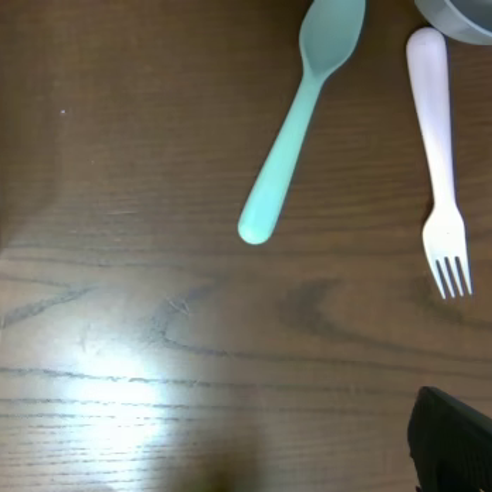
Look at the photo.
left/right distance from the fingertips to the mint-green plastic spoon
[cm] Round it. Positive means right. 8
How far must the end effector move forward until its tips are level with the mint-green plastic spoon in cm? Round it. 22
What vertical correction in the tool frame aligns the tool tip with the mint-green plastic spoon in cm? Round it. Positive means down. -7
